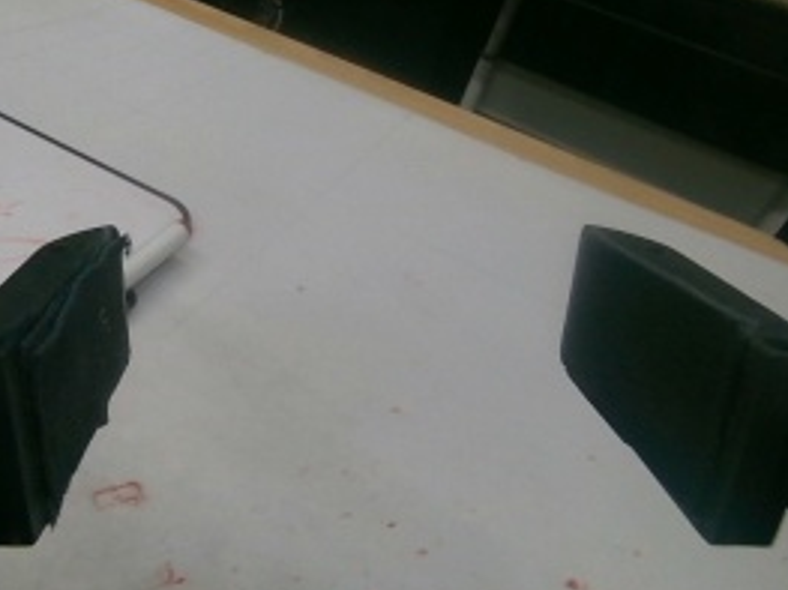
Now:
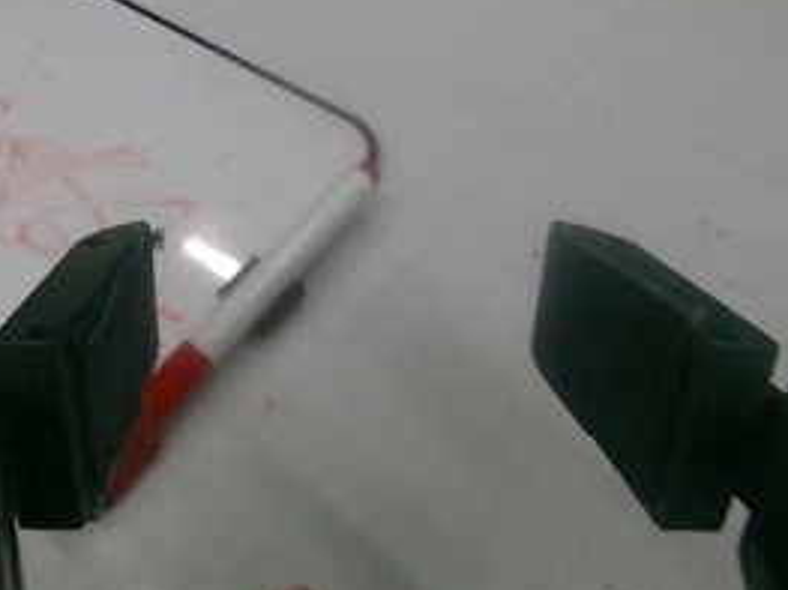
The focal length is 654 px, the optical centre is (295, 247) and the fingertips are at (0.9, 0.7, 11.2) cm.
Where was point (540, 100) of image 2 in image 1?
[304, 200]
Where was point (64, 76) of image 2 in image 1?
out of view
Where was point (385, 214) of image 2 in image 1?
[192, 259]
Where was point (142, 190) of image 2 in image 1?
[6, 231]
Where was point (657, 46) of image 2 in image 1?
[382, 177]
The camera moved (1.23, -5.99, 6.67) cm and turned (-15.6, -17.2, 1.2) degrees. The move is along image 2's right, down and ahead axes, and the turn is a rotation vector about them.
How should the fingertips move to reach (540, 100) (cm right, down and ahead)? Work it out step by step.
Match in image 1: (304, 200)
Lens distortion: small
Corrected for the turn = (304, 200) rotated by (15.6, 17.2, -1.2) degrees = (512, 1)
Parallax in y = 1 - 100 = -99 px
Pixels from centre = 1 - 247 = -246 px
Depth = (focal length × move down - pixels from centre × move ahead) / parallax = (654 × (-5.99) - (-246) × 6.67) / (-99) = (-3917.46 - (-1640.82)) / (-99) = -2276.64 / (-99) = 23.0 cm
Right of the camera = (x - centre x) × depth / focal length = (540 - 295) × 23.0 / 654 = 8.6 cm
Down from the camera = (y - centre y) × depth / focal length = (100 - 247) × 23.0 / 654 = -5.2 cm
From the fingertips = (right, down, depth) - fingertips = (8.6, -5.2, 23.0) - (0.9, 0.7, 11.2) = (7.7, -5.9, 11.8) cm
If I closed now, would that point be between the fingertips? no
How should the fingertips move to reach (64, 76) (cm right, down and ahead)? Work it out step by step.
Match in image 1: out of view, so can't triangulate
Depth ≈ 23.7 cm
Right of the camera = (x - centre x) × depth / focal length = (64 - 295) × 23.7 / 654 = -8.4 cm
Down from the camera = (y - centre y) × depth / focal length = (76 - 247) × 23.7 / 654 = -6.2 cm
From the fingertips = (right, down, depth) - fingertips = (-8.4, -6.2, 23.7) - (0.9, 0.7, 11.2) = (-9.3, -6.9, 12.5) cm
If I closed now, would that point be between the fingertips? no
